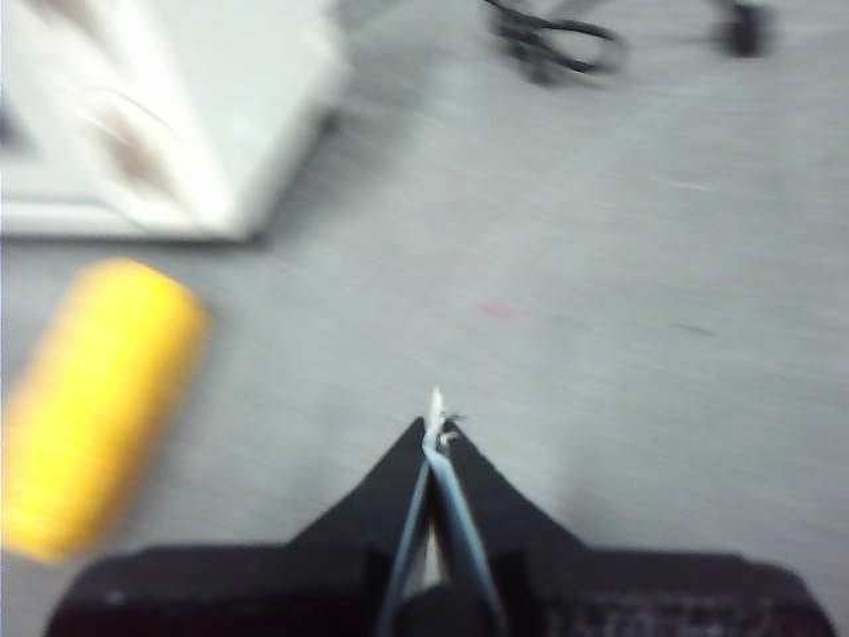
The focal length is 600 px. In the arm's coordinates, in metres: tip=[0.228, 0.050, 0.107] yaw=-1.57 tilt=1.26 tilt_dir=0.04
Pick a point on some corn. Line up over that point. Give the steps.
Corn: at (93, 405)
Going straight down, the gripper lands at: (464, 619)
Error right in the picture ≈ -0.137 m
Error up in the picture ≈ 0.069 m
Picture right, in the arm's axes = (cos(yaw), sin(yaw)) = (cos(-1.57), sin(-1.57)) = (0.001, -1.000)
Picture up, in the arm's axes = (-sin(yaw), cos(yaw)) = (1.000, 0.001)
Move = error right × picture right + error up × picture up = -0.137 × (0.001, -1.000) + 0.069 × (1.000, 0.001) = (0.069, 0.137) m
New position = tip + move = (0.228, 0.050) + (0.069, 0.137) = (0.297, 0.187) m
Length of the move = √(0.069² + 0.137²) = 0.153 m
Lined up to begin with (within 0.02 m)? 0.153 ≥ 0.02, so no
